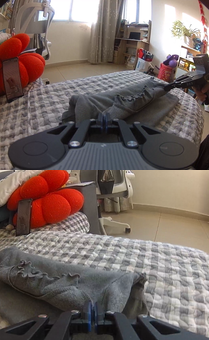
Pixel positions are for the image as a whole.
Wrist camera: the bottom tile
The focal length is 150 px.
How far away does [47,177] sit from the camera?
590 millimetres

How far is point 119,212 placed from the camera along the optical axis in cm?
205.5

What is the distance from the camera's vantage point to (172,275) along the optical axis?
275mm

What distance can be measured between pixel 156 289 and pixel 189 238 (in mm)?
1376

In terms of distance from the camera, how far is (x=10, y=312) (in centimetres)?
19.9

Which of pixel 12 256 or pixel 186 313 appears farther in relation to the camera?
pixel 12 256

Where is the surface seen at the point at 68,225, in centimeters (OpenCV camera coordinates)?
(-16.7, -14.0, 69.2)

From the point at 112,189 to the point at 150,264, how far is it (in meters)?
0.916

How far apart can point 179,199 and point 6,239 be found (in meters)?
2.140

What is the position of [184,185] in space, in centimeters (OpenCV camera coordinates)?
(114.0, -100.0, 173.2)

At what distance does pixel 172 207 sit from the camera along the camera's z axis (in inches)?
77.85

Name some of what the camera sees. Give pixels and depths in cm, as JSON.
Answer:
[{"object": "phone", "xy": [24, 217], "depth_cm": 54.2}, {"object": "red knitted cushion", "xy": [50, 199], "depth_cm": 58.1}, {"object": "grey-and-white checked quilt", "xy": [181, 272], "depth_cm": 28.0}]

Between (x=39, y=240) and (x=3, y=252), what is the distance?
0.554ft

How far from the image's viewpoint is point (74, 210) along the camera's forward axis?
656 mm

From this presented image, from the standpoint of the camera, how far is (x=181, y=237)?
4.491ft

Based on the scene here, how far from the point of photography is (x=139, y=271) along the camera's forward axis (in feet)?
0.938

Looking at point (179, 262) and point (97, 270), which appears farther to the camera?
point (179, 262)

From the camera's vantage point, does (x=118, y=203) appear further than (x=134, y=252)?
Yes
